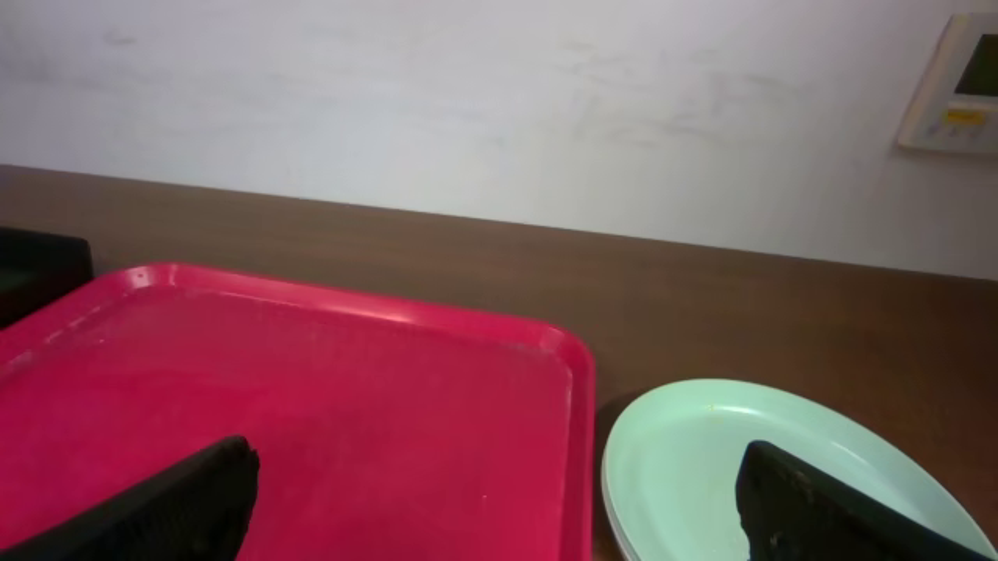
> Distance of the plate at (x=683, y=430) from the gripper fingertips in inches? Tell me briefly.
Close to 10.8 inches.
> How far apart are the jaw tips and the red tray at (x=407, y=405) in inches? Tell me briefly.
Roughly 10.3 inches.
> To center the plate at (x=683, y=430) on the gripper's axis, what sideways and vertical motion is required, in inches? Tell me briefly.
You'd move 4.8 inches to the right and 6.2 inches down.
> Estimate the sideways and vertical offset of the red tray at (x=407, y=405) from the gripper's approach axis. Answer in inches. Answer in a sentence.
The gripper should go 2.4 inches to the left and 5.9 inches down.
